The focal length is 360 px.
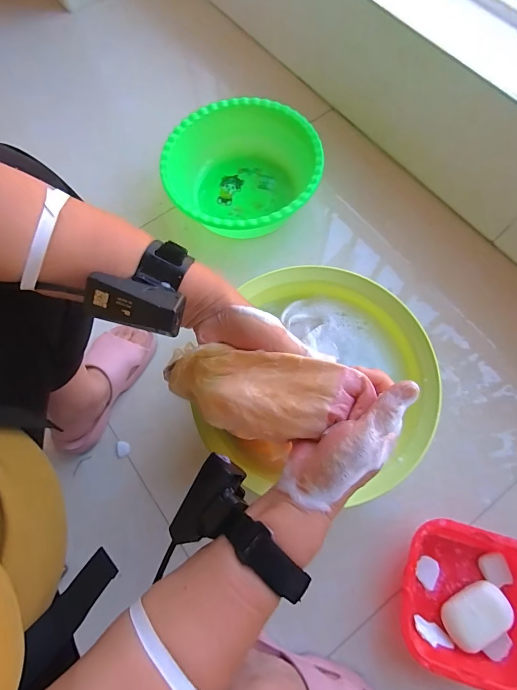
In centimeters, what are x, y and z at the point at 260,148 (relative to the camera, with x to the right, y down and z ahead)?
(0.5, -44.3, 81.3)

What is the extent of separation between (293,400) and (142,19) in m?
1.291

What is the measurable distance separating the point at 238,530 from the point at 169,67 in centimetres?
135.0

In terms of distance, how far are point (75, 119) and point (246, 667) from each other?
1611 millimetres

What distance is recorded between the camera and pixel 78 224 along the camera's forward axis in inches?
10.31

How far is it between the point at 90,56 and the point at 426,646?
1671 mm

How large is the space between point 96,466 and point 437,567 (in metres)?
0.566

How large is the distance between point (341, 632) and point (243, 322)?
51.0 centimetres

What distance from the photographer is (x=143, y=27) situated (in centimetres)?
105.9

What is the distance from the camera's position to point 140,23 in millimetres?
1052

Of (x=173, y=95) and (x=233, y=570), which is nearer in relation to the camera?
(x=233, y=570)

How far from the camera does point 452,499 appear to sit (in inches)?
22.62

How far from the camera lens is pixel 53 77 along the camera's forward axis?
120.4cm

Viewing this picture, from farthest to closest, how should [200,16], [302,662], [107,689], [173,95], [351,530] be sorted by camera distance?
[173,95], [200,16], [351,530], [302,662], [107,689]

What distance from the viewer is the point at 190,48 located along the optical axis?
1075mm

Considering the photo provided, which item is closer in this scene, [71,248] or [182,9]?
[71,248]

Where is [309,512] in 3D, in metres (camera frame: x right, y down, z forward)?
(0.037, 0.122, 0.262)

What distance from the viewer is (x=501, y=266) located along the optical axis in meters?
0.736

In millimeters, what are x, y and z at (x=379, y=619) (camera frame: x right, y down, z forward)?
(188, 424, 558)

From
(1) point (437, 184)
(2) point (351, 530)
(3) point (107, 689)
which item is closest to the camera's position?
(3) point (107, 689)

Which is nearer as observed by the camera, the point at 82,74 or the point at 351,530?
the point at 351,530

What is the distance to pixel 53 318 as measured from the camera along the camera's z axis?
366 millimetres

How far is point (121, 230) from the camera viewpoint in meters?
0.277
